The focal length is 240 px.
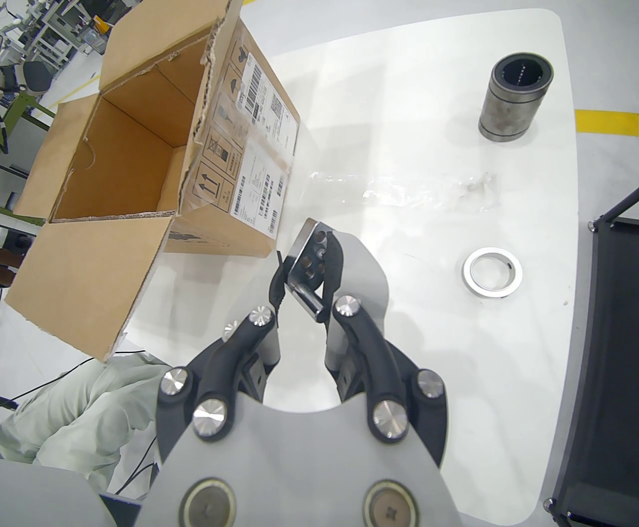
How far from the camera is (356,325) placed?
8.1cm

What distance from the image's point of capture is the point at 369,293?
0.312 ft

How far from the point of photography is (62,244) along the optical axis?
270 millimetres

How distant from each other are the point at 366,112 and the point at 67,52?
20.487 feet

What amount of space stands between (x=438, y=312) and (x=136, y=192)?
52.5cm

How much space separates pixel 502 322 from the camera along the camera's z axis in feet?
0.71

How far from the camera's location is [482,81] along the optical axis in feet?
0.90

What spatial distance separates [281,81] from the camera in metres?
0.42

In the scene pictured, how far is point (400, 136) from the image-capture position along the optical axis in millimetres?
306

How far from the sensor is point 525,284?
214 mm

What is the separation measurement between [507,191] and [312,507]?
30.8cm

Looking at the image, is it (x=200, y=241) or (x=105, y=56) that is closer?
(x=200, y=241)

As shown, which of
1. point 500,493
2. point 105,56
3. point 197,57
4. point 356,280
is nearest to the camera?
point 356,280

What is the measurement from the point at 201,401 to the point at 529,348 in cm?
27.4

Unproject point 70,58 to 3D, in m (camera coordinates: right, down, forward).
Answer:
(-4.190, -3.457, 3.677)

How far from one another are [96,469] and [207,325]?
0.55 m

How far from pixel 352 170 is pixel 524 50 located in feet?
0.86

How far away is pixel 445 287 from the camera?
0.24m

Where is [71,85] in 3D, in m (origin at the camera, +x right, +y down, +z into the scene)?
(-3.678, -2.622, 3.312)

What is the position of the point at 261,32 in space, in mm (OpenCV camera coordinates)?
(-344, -1603, 1630)

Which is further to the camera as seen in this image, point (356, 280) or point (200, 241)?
point (200, 241)

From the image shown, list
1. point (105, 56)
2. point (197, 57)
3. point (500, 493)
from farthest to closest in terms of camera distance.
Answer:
point (105, 56), point (197, 57), point (500, 493)

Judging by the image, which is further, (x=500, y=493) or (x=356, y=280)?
(x=500, y=493)
